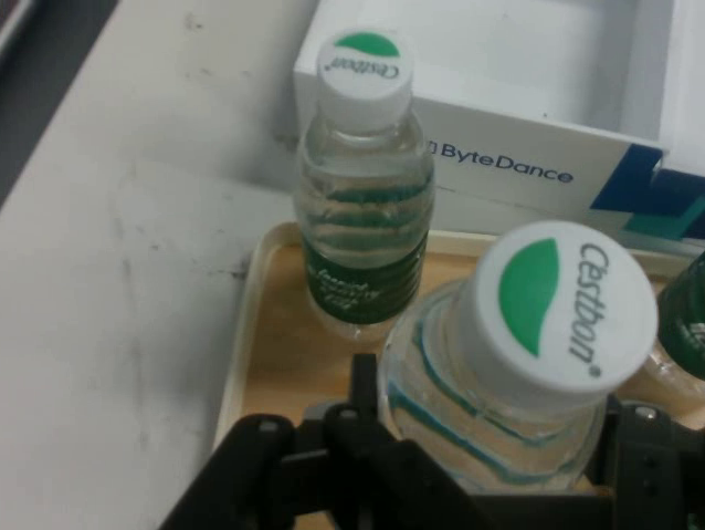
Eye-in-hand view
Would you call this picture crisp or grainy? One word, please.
Grainy
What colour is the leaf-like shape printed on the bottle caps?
Green
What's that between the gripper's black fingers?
A clear bottle with a white cap
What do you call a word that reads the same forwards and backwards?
A palindrome
dist the tray seen at (241, 355) to point (62, 257)? Reply in plain English.
Just about 5in.
Which one is closer to the lens, point (120, 73) or the tray seen at (241, 355), in this image? Reply in plain English.
The tray seen at (241, 355), it seems.
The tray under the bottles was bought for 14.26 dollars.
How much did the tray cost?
The tray cost 14.26 dollars.
